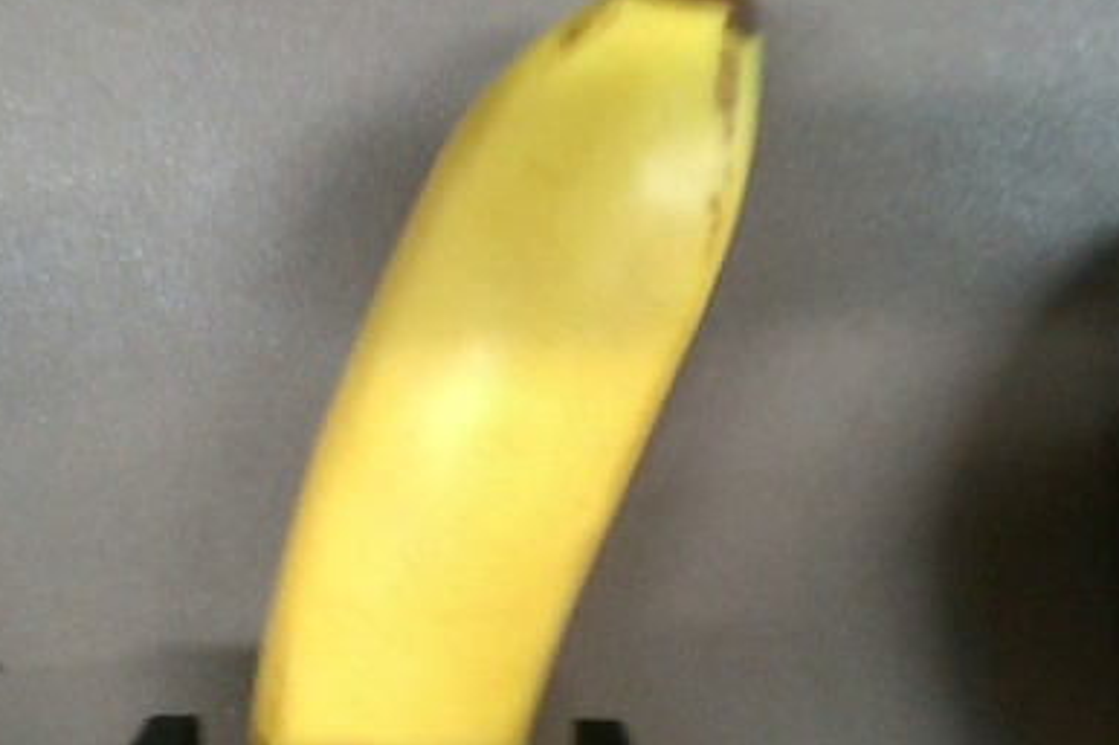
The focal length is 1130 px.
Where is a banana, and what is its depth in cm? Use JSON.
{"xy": [555, 262], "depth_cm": 12.8}
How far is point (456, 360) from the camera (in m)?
0.13
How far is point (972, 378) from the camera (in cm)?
16.4
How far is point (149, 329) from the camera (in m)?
0.17
